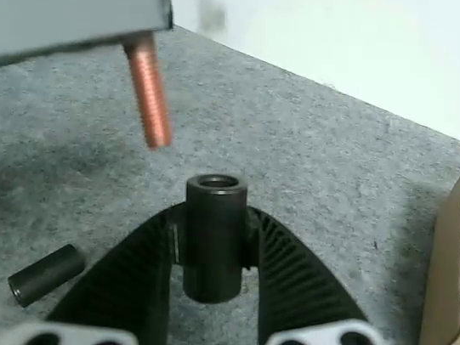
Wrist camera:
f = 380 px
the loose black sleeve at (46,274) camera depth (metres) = 0.20
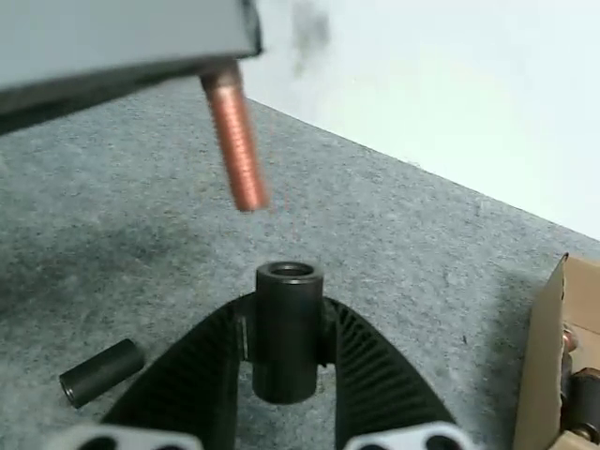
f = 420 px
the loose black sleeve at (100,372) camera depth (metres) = 0.20
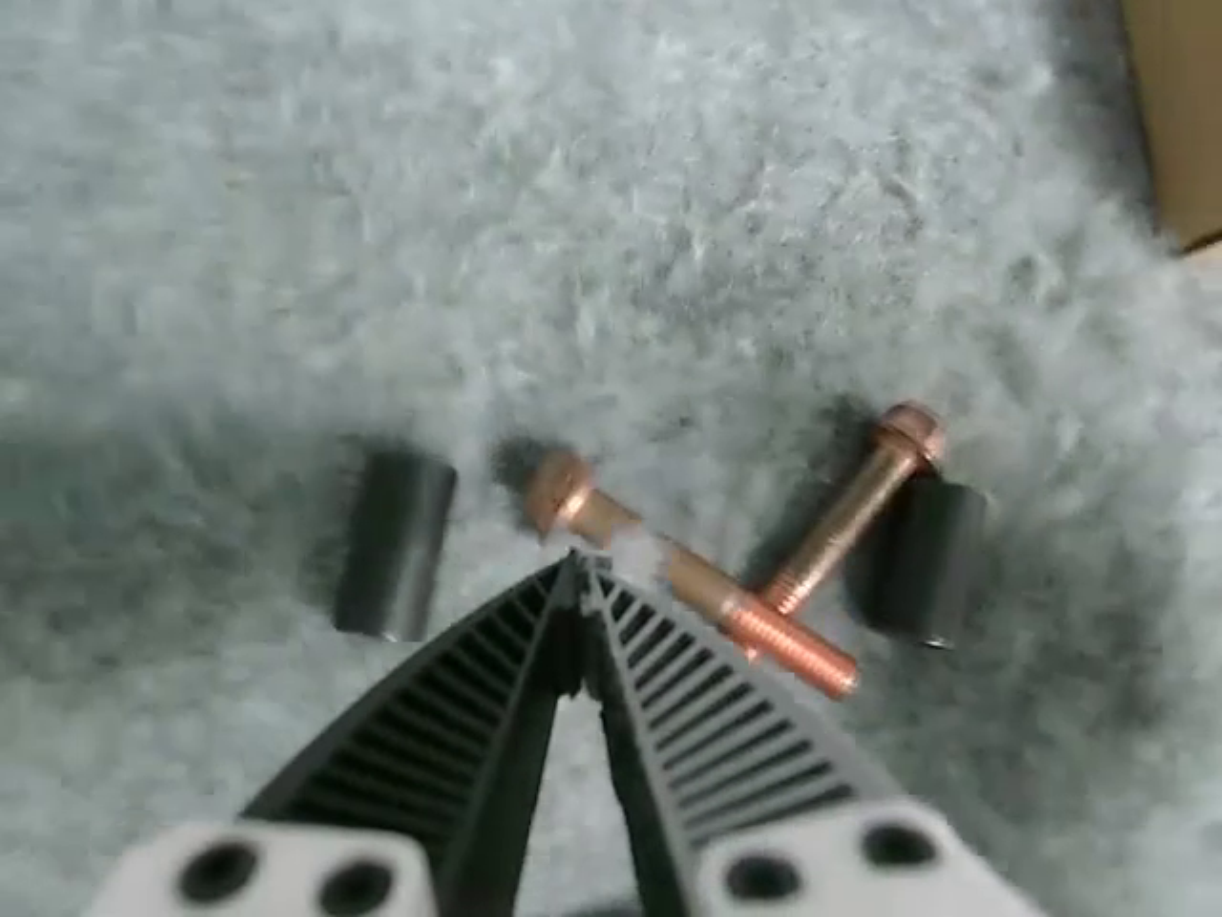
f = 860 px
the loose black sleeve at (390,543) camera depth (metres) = 0.16
